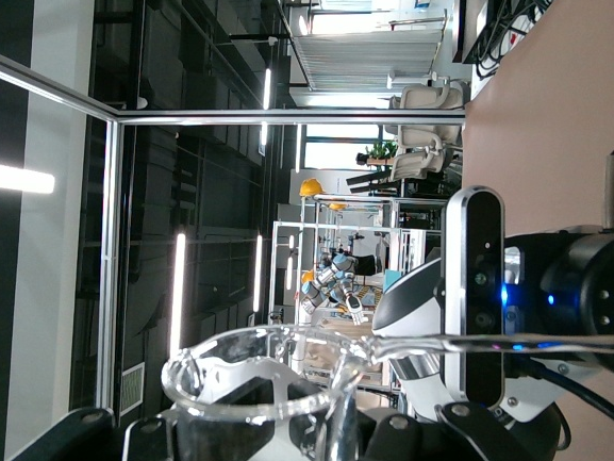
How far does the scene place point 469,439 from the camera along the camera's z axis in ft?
0.297

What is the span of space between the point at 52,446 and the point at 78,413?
0.012 meters

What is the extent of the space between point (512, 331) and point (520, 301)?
0.017 meters

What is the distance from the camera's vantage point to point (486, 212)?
18.9 centimetres

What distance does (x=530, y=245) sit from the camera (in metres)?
0.217

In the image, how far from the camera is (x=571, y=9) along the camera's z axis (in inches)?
23.10

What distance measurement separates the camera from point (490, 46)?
3.010 feet

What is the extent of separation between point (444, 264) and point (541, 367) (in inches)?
3.11

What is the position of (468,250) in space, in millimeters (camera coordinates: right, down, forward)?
(73, 9, 186)

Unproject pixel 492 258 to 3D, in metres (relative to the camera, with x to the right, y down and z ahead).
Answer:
(0.084, 0.013, 0.185)

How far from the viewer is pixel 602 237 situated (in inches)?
7.53

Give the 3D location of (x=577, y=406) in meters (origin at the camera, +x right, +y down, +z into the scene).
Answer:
(0.343, 0.223, 0.513)

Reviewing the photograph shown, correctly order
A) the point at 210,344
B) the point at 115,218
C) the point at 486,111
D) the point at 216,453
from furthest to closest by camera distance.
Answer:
the point at 115,218, the point at 486,111, the point at 210,344, the point at 216,453

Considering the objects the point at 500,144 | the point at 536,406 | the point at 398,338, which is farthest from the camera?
the point at 500,144

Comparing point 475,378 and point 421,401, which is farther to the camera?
point 421,401

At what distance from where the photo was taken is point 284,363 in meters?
0.130

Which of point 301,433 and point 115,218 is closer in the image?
point 301,433

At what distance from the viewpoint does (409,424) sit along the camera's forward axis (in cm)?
10.6

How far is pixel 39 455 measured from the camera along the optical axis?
0.086 metres

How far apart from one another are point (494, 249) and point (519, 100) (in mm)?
718

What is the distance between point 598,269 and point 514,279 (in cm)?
4.1

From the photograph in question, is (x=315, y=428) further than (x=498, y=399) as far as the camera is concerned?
No

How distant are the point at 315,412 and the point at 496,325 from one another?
13.7 cm
